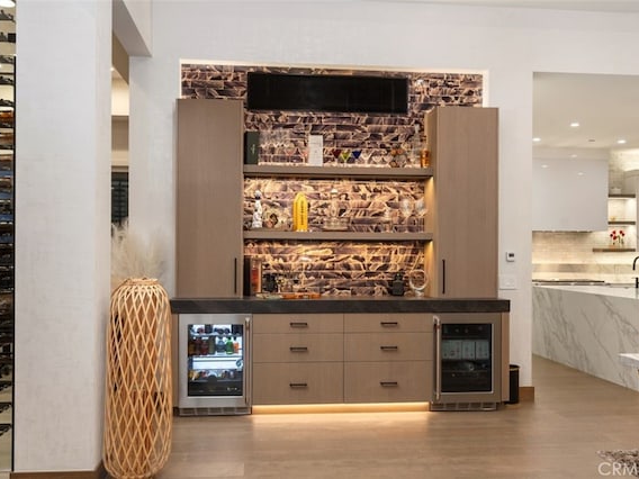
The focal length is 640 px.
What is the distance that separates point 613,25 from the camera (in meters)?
5.71

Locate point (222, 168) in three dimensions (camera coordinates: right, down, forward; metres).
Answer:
(-0.78, -0.58, 5.14)

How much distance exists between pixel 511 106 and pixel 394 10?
133 centimetres

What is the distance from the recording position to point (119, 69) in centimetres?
660

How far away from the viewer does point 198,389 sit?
4.94 metres

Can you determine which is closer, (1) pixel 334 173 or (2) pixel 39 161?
(2) pixel 39 161

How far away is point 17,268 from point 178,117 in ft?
7.06

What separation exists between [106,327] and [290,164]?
2.49 meters

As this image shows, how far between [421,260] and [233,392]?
2.02 m

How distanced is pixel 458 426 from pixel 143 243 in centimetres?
260

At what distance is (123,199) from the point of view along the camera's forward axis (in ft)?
31.7

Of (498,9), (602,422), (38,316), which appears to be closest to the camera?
(38,316)

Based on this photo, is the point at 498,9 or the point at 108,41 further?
the point at 498,9

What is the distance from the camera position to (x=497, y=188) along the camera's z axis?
5.32 metres

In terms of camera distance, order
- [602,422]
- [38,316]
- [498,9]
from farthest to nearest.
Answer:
[498,9] → [602,422] → [38,316]

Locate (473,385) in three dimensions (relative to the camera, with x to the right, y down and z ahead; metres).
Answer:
(1.23, 1.16, 5.08)

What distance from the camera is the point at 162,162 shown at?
17.6 feet

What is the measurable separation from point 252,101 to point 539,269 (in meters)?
6.01

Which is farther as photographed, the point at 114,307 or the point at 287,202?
the point at 287,202

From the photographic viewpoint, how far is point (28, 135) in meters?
3.37

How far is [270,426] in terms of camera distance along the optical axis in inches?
183

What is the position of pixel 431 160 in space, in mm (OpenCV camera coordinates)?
(958, -679, 5437)

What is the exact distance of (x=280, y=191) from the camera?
562 cm
